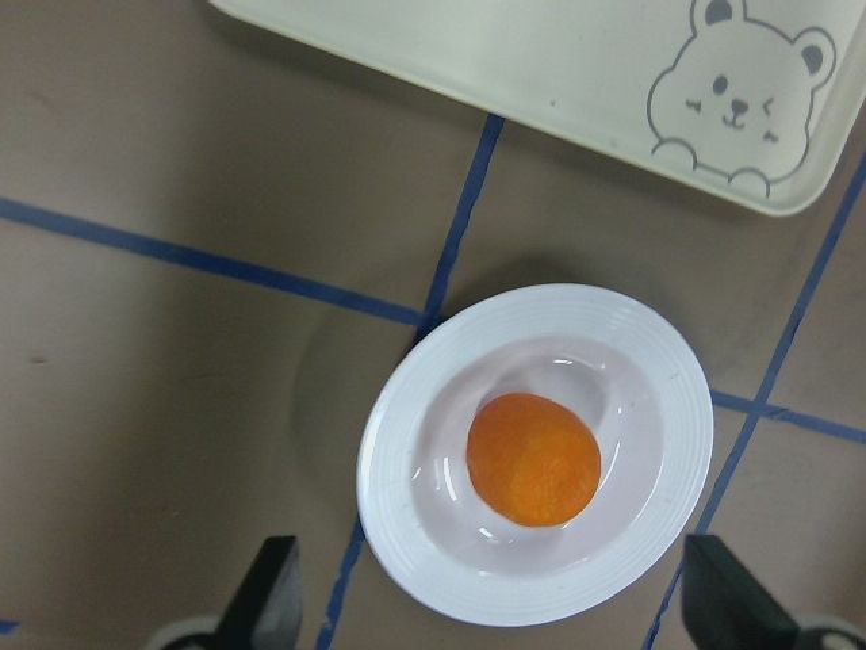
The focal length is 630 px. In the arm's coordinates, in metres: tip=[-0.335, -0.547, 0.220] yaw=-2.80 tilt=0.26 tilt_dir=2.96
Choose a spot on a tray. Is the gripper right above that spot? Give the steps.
Tray: at (732, 98)
Spot straight below the gripper: (377, 343)
Gap right in the picture ≈ 0.214 m
Gap up in the picture ≈ 0.132 m
Picture right, in the arm's axes = (cos(yaw), sin(yaw)) = (cos(-2.80), sin(-2.80)) = (-0.942, -0.335)
Picture up, in the arm's axes = (-sin(yaw), cos(yaw)) = (0.335, -0.942)
Move = gap right × picture right + gap up × picture up = 0.214 × (-0.942, -0.335) + 0.132 × (0.335, -0.942) = (-0.157, -0.196) m
Target = tip + move = (-0.335, -0.547) + (-0.157, -0.196) = (-0.492, -0.743) m
Distance to move = √((-0.157)² + (-0.196)²) = 0.251 m
Lined up (within 0.02 m)? 0.251 ≥ 0.02, so no
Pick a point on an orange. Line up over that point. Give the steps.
Orange: at (533, 457)
Spot straight below the gripper: (377, 343)
Gap right in the picture ≈ 0.072 m
Gap up in the picture ≈ -0.051 m
Picture right, in the arm's axes = (cos(yaw), sin(yaw)) = (cos(-2.80), sin(-2.80)) = (-0.942, -0.335)
Picture up, in the arm's axes = (-sin(yaw), cos(yaw)) = (0.335, -0.942)
Move = gap right × picture right + gap up × picture up = 0.072 × (-0.942, -0.335) + (-0.051) × (0.335, -0.942) = (-0.085, 0.024) m
Target = tip + move = (-0.335, -0.547) + (-0.085, 0.024) = (-0.420, -0.523) m
Distance to move = √((-0.085)² + 0.024²) = 0.088 m
Lined up before the move (within 0.02 m)? 0.088 ≥ 0.02, so no
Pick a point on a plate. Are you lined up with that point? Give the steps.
Plate: at (582, 345)
Spot straight below the gripper: (377, 343)
Gap right in the picture ≈ 0.119 m
Gap up in the picture ≈ -0.006 m
Picture right, in the arm's axes = (cos(yaw), sin(yaw)) = (cos(-2.80), sin(-2.80)) = (-0.942, -0.335)
Picture up, in the arm's axes = (-sin(yaw), cos(yaw)) = (0.335, -0.942)
Move = gap right × picture right + gap up × picture up = 0.119 × (-0.942, -0.335) + (-0.006) × (0.335, -0.942) = (-0.114, -0.034) m
Target = tip + move = (-0.335, -0.547) + (-0.114, -0.034) = (-0.449, -0.581) m
Distance to move = √((-0.114)² + (-0.034)²) = 0.119 m
Lined up (within 0.02 m)? 0.119 ≥ 0.02, so no
